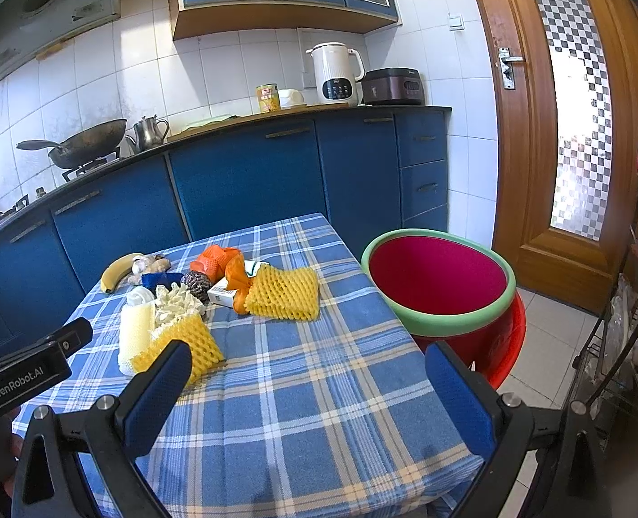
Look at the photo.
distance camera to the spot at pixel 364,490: 133 mm
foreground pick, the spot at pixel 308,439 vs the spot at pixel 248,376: the spot at pixel 308,439
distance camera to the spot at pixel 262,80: 1115 mm
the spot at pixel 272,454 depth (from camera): 166 mm
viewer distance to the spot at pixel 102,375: 240 mm
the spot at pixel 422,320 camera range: 310 mm
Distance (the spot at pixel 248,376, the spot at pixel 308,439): 90 mm
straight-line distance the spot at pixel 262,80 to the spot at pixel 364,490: 1446 mm
